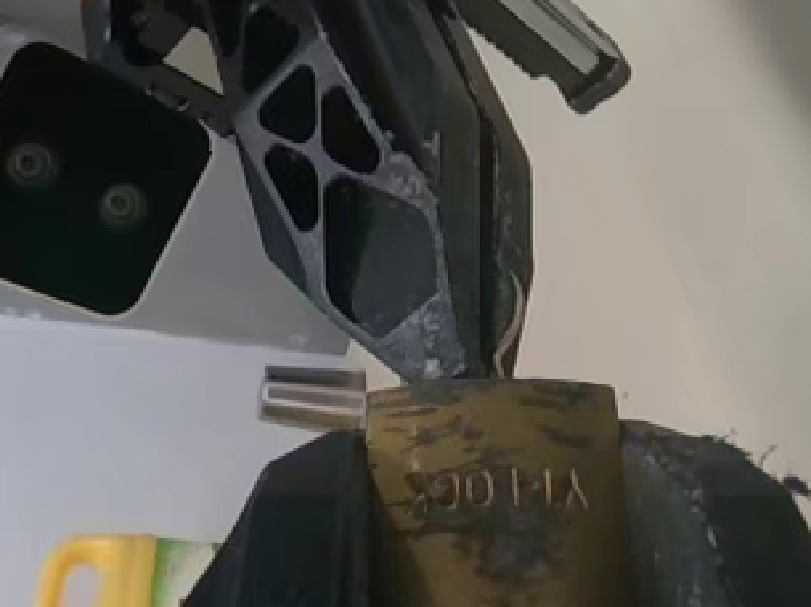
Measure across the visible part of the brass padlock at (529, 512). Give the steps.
Real span ≈ 2.1 cm
Opposite edges: (387, 517), (623, 510)
Span in pixels = sqrt((623 - 387)^2 + (517 - 510)^2) = 236 px
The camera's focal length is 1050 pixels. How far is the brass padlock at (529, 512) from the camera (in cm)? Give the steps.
Depth = focal length * real span / span in pixels = 1050 * 2.1 / 236 = 9.3 cm
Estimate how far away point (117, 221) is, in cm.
17.3
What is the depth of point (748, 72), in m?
0.289
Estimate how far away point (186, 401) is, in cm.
82.9
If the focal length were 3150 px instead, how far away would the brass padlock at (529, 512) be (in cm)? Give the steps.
Depth = focal length * real span / span in pixels = 3150 * 2.1 / 236 = 28.0 cm
